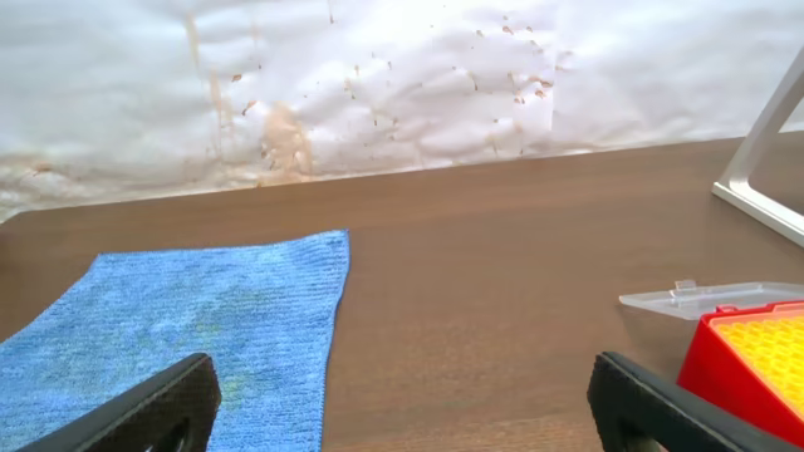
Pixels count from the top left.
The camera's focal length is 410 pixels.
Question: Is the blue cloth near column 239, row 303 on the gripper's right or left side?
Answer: left

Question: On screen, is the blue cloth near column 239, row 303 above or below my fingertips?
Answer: above

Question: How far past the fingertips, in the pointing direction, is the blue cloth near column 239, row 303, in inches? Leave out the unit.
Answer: 8.8

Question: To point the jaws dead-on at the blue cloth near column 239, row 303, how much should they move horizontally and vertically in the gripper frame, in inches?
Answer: 6.2 left; 6.2 down

